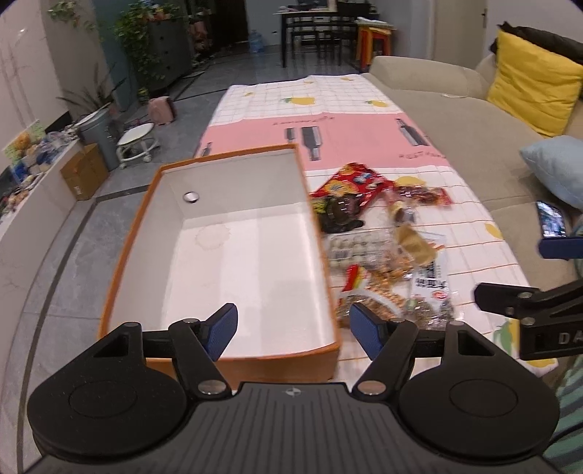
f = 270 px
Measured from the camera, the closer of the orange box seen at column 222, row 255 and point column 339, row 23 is the orange box seen at column 222, row 255.
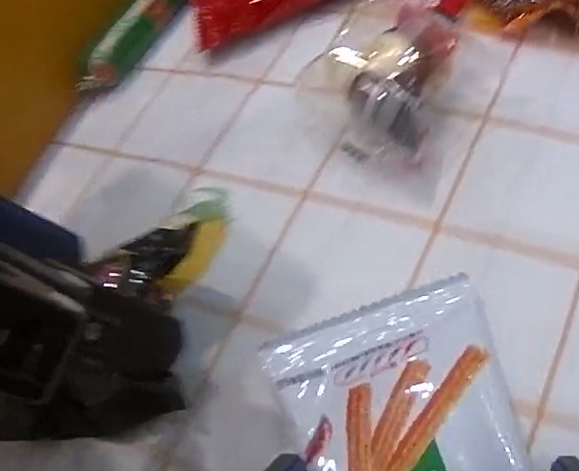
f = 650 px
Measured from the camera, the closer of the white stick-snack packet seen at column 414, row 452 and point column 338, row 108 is the white stick-snack packet seen at column 414, row 452.
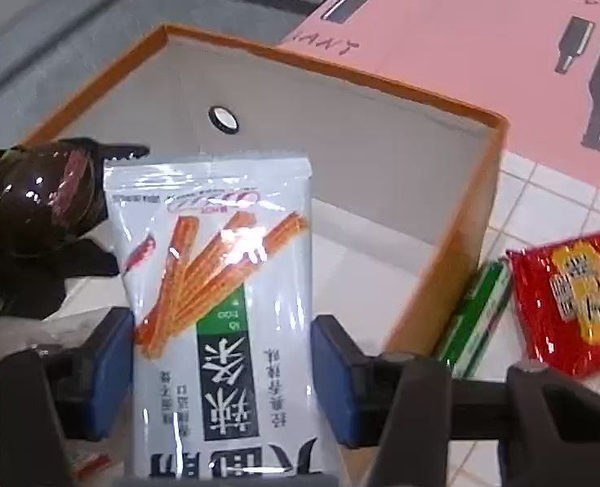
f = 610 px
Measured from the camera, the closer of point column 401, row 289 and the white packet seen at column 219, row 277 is the white packet seen at column 219, row 277.
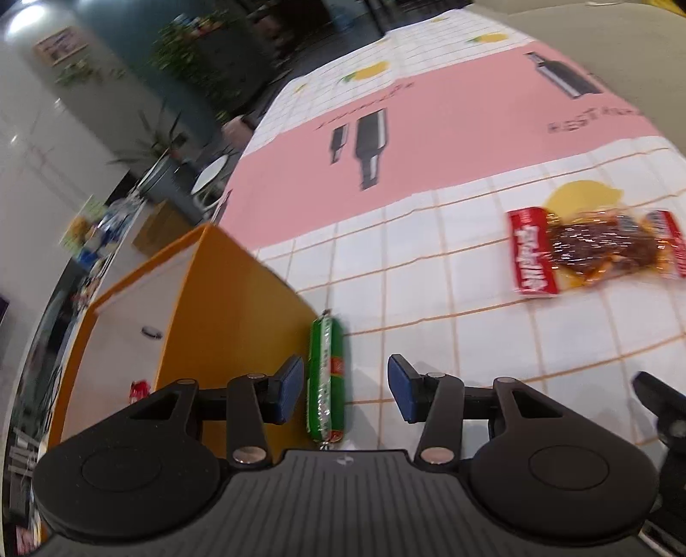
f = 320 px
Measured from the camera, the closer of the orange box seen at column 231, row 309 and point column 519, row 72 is the orange box seen at column 231, row 309.
